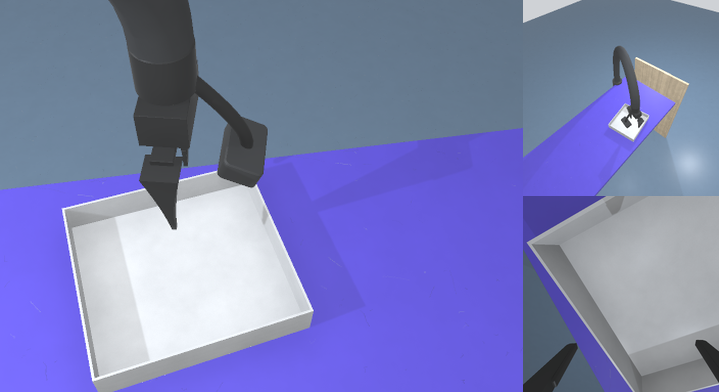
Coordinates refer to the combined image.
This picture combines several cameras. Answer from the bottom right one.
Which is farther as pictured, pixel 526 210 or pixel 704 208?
pixel 526 210

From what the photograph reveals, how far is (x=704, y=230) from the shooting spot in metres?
0.11

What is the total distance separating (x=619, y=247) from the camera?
0.421ft

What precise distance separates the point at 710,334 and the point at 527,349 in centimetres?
180.3

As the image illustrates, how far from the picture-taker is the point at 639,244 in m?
0.12

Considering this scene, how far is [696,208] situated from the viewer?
0.352 feet

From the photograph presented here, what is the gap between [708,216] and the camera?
10.8cm

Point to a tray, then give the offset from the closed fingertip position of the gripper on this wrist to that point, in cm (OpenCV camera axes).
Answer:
(665,283), offset (4.1, -4.8, 5.2)

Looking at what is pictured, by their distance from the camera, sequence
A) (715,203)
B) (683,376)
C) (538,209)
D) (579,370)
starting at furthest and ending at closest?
(579,370) > (683,376) > (538,209) > (715,203)

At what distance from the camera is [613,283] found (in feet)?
0.47

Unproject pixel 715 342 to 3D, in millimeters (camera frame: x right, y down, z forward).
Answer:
(135, 69, 159)

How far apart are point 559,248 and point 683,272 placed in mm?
135

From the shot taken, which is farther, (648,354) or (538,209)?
(648,354)

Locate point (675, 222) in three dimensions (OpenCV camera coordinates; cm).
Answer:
(5.4, -7.0, 11.4)

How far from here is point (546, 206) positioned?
0.13 m

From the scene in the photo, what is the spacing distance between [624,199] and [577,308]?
3.96 inches

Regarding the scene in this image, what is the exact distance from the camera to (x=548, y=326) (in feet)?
4.24

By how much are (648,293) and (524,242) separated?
14.7 cm
